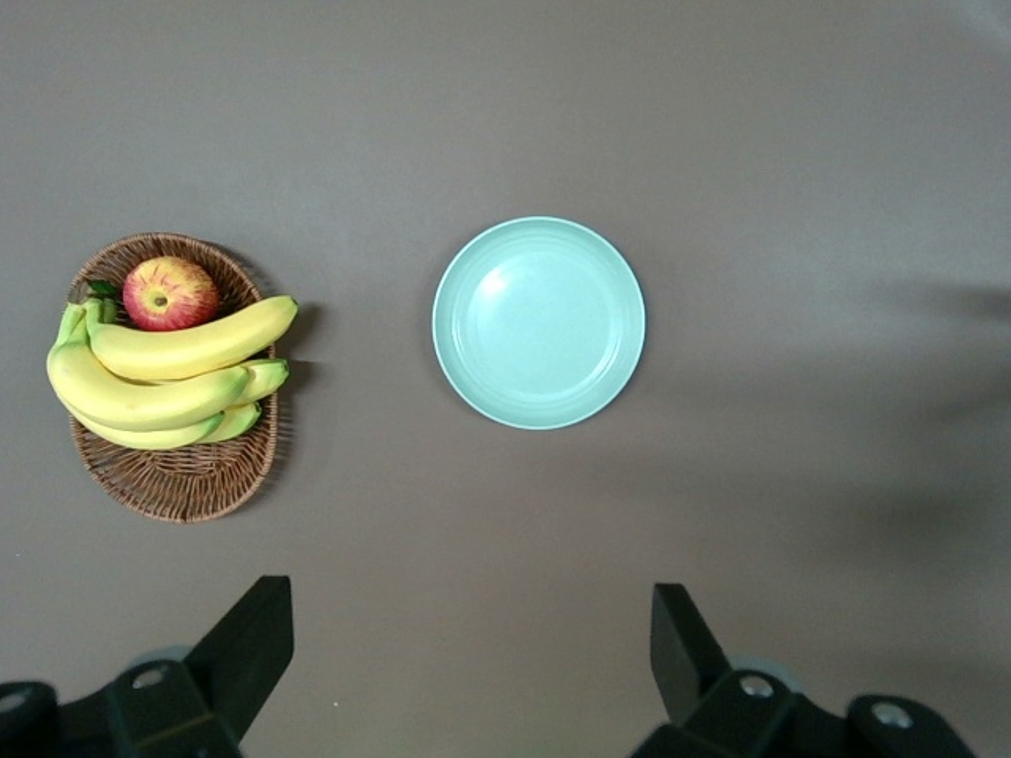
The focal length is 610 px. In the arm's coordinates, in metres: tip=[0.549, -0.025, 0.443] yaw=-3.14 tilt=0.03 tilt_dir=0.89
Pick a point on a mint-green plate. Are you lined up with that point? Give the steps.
Mint-green plate: at (539, 315)
Spot straight below the gripper: (509, 399)
Offset right in the picture: about 0.031 m
Offset up in the picture: about 0.081 m
Picture right, in the arm's axes = (cos(yaw), sin(yaw)) = (cos(-3.14), sin(-3.14)) = (-1.000, -0.002)
Picture up, in the arm's axes = (-sin(yaw), cos(yaw)) = (0.002, -1.000)
Move = offset right * picture right + offset up * picture up = 0.031 * (-1.000, -0.002) + 0.081 * (0.002, -1.000) = (-0.031, -0.081) m
Goal = tip + move = (0.549, -0.025) + (-0.031, -0.081) = (0.518, -0.106) m
Length of the move = sqrt((-0.031)^2 + (-0.081)^2) = 0.087 m
Lined up (within 0.02 m)? 0.087 >= 0.02, so no
